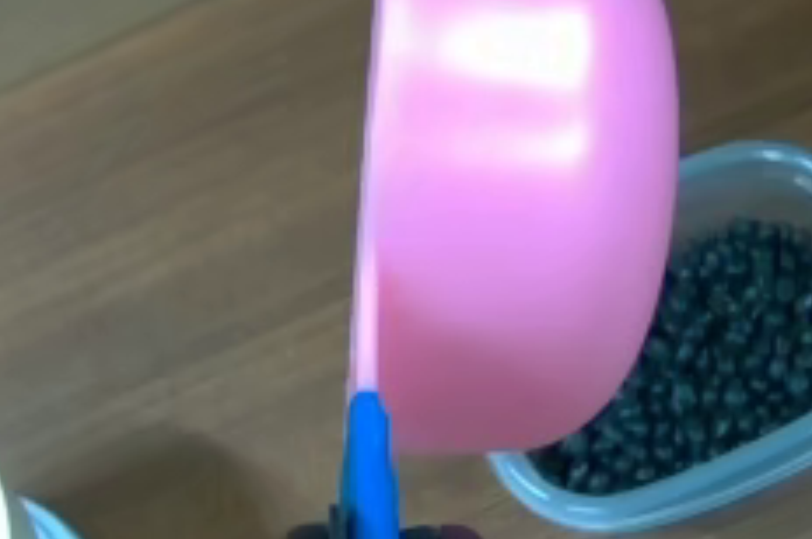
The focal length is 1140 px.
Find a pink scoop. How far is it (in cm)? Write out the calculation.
Position in the image: (519, 173)
Edges: (364, 153), (672, 175)
Span in pixels = sqrt((672 - 364)**2 + (175 - 153)**2) = 309 px
True span ~ 3.1 cm
Depth = focal length * true span / span in pixels = 1140 * 3.1 / 309 = 11.4 cm
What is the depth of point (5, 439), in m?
0.538
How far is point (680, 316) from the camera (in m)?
0.429
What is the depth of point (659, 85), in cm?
11.4
